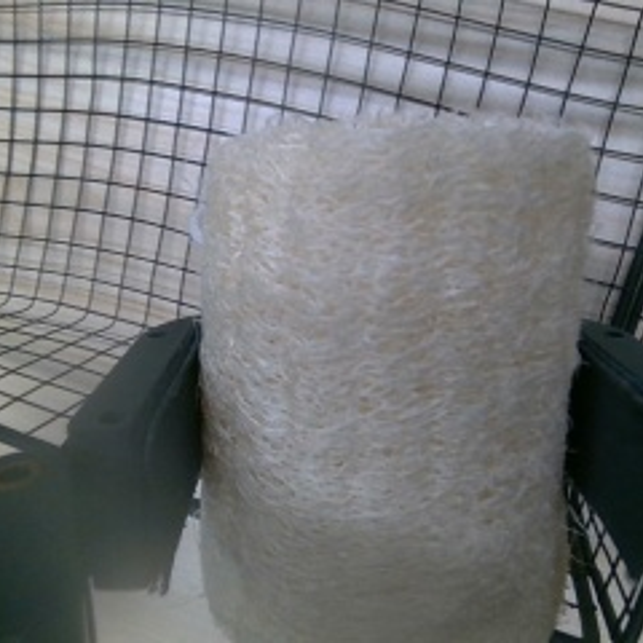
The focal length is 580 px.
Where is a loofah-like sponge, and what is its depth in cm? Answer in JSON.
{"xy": [389, 389], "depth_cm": 7.2}
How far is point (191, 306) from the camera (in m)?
0.221
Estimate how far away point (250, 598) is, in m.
0.084
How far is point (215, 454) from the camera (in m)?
0.085
